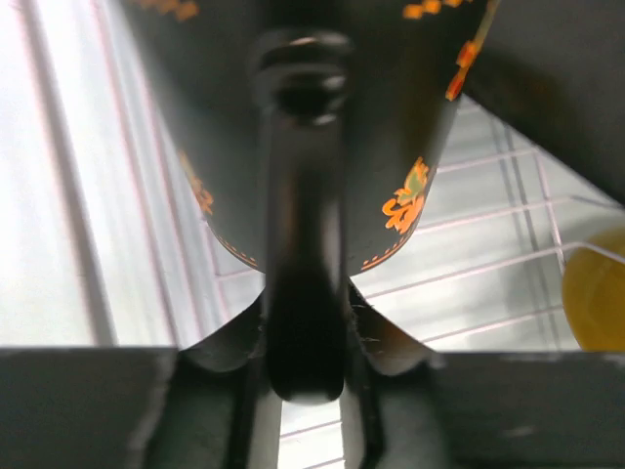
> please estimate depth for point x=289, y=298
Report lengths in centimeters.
9 centimetres
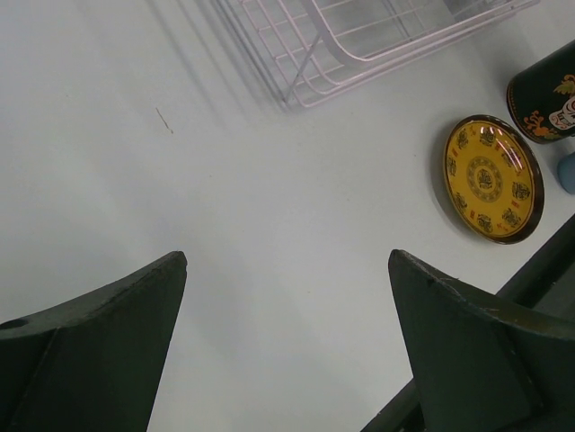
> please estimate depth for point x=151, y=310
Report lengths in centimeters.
12 centimetres
